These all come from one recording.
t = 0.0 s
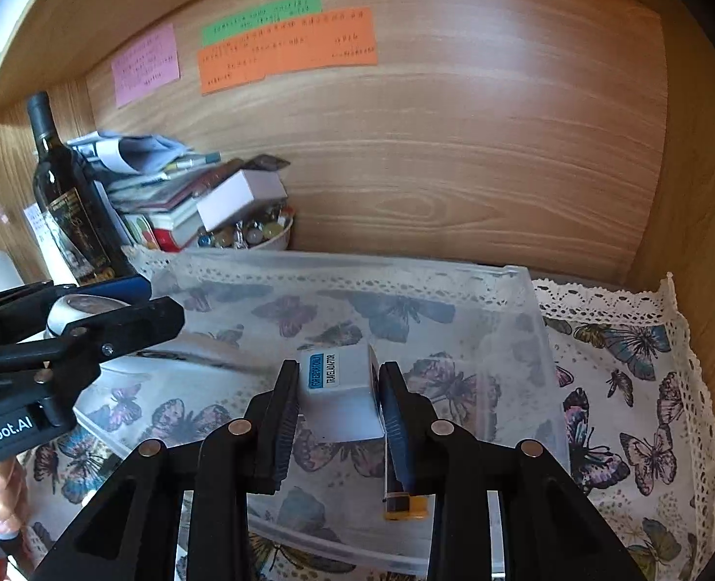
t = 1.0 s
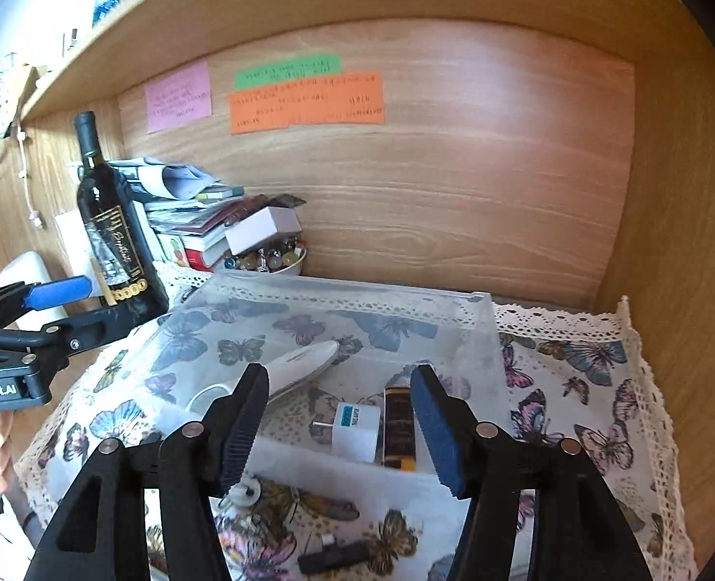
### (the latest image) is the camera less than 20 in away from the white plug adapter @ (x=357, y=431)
yes

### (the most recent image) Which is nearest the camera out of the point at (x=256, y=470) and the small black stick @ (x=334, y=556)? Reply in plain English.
Looking at the point at (x=256, y=470) and the small black stick @ (x=334, y=556), the camera sits closer to the small black stick @ (x=334, y=556).

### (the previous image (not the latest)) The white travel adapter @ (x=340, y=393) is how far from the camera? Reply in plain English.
The depth of the white travel adapter @ (x=340, y=393) is 4.0 in.

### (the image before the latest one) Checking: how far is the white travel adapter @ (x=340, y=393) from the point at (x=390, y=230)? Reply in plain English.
The distance from the white travel adapter @ (x=340, y=393) to the point at (x=390, y=230) is 10.0 in.

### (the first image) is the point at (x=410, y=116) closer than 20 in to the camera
yes

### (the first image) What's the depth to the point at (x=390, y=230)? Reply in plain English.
The estimated depth of the point at (x=390, y=230) from the camera is 12.9 in.

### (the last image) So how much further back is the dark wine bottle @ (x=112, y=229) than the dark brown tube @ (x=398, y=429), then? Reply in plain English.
The additional distance from the camera to the dark wine bottle @ (x=112, y=229), beyond the dark brown tube @ (x=398, y=429), is 2.0 in.

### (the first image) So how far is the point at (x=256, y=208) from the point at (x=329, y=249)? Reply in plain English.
The distance separating the point at (x=256, y=208) and the point at (x=329, y=249) is roughly 4.2 in.

